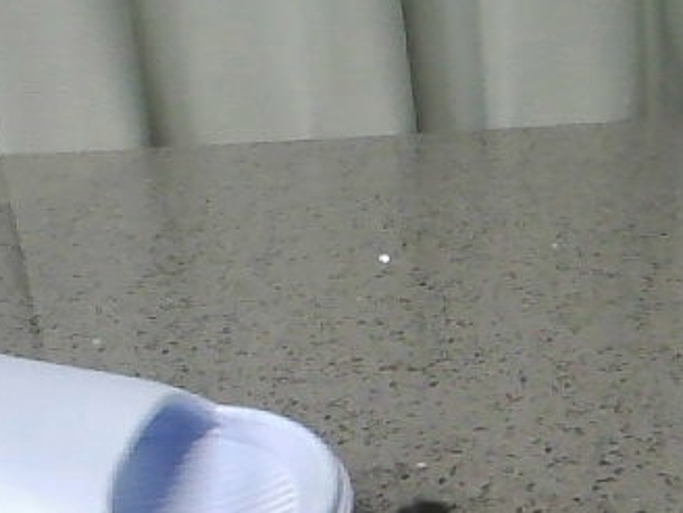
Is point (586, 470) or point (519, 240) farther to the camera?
point (519, 240)

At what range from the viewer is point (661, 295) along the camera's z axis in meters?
0.387

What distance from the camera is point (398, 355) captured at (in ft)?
1.185

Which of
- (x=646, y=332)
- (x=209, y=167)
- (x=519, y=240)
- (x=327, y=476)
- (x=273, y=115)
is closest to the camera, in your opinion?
(x=327, y=476)

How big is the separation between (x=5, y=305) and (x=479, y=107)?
0.317 metres

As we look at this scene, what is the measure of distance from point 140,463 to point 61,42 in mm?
454

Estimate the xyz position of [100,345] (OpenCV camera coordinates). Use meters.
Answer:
(-0.092, 0.034, 0.394)

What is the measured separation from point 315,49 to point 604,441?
0.385 meters

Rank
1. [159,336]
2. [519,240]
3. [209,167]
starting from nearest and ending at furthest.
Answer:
[159,336] → [519,240] → [209,167]

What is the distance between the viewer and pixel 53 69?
0.651 m

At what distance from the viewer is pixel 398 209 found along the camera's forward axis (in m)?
0.510

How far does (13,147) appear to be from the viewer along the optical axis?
0.674 meters

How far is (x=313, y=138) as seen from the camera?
0.647 meters

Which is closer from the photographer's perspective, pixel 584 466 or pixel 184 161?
pixel 584 466

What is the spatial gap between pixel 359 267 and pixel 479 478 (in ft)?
0.559

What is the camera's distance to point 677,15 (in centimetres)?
59.7

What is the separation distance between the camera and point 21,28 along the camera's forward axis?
644 millimetres

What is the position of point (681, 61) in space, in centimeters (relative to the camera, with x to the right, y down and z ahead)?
(20.3, -11.6, 60.7)

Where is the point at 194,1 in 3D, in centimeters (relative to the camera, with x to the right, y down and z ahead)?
(-8.9, -15.6, 64.2)

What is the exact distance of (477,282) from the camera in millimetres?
415

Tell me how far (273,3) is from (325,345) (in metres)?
0.310

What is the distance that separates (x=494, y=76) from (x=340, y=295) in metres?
0.254

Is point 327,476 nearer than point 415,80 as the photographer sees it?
Yes
